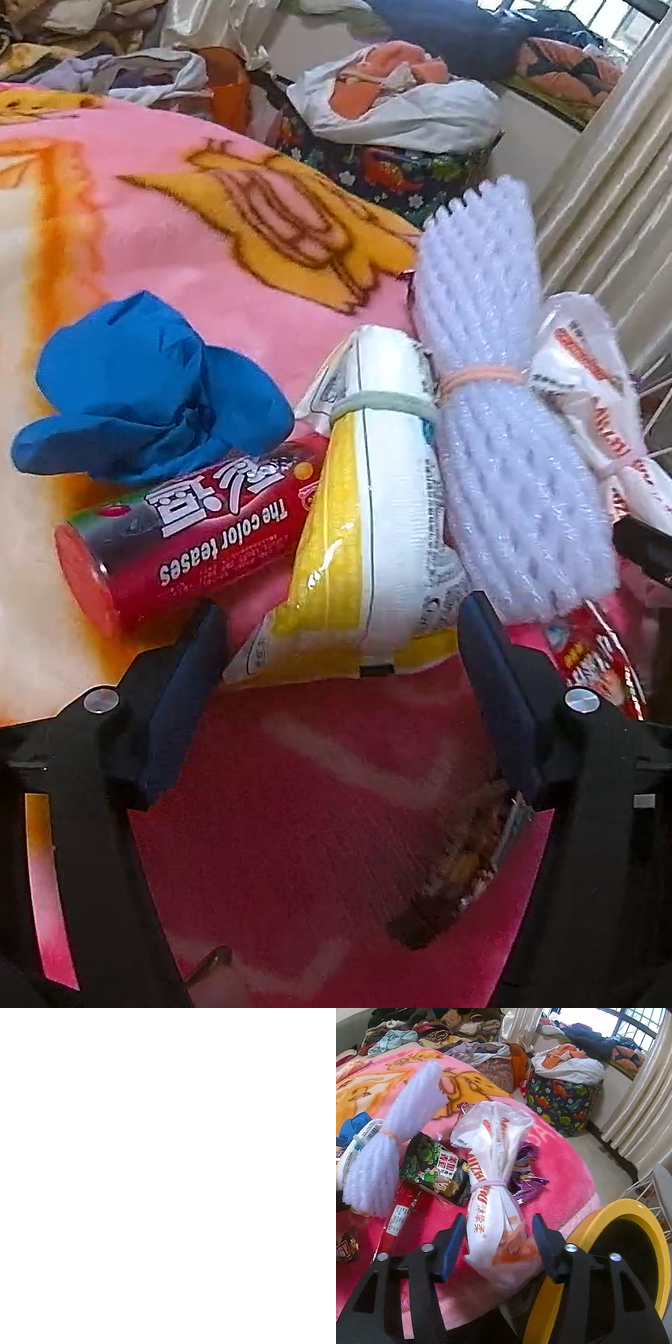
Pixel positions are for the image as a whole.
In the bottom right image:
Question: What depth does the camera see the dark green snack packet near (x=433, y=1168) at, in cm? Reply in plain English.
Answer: Along the camera's viewing axis, the dark green snack packet near (x=433, y=1168) is 13.4 centimetres out.

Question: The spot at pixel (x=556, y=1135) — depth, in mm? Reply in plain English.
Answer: The spot at pixel (x=556, y=1135) sits 238 millimetres from the camera.

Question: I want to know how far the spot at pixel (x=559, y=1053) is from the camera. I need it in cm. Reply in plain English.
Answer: The spot at pixel (x=559, y=1053) sits 73.1 centimetres from the camera.

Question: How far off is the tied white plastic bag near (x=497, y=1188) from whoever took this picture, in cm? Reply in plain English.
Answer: The tied white plastic bag near (x=497, y=1188) appears at a camera distance of 11.2 centimetres.

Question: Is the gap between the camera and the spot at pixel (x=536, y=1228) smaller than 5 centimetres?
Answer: No.

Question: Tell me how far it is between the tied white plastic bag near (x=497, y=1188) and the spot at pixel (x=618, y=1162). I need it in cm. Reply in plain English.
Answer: A string stretched from the tied white plastic bag near (x=497, y=1188) to the spot at pixel (x=618, y=1162) would measure 138.2 centimetres.

